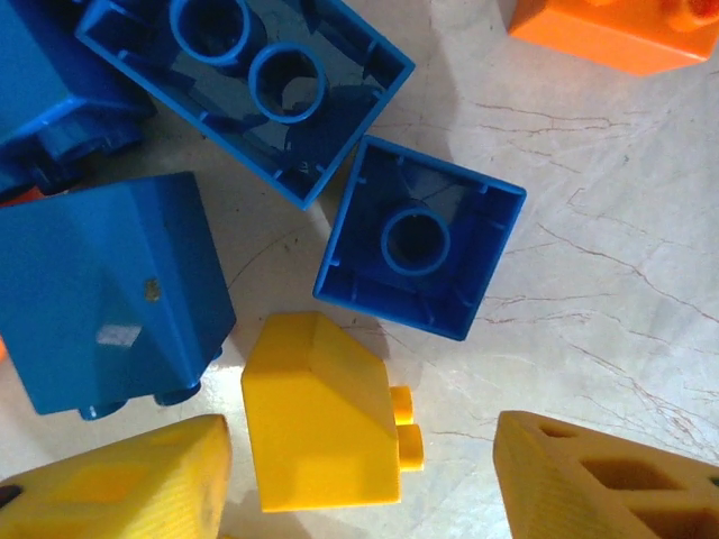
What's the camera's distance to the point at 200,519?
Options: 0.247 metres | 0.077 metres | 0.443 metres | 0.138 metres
0.077 metres
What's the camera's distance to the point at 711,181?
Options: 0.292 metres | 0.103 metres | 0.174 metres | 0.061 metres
0.103 metres
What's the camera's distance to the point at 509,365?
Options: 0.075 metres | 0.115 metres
0.115 metres
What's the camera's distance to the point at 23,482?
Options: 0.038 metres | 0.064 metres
0.064 metres
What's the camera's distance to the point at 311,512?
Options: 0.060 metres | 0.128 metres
0.128 metres
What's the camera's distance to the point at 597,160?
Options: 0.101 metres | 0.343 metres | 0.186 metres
0.101 metres
